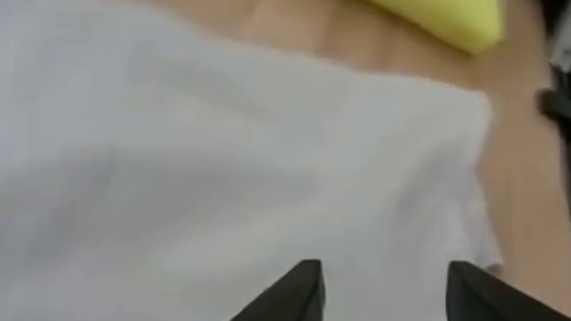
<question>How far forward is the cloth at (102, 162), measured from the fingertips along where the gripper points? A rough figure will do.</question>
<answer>Approx. 4 inches.</answer>
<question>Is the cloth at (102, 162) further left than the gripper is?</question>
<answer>Yes</answer>
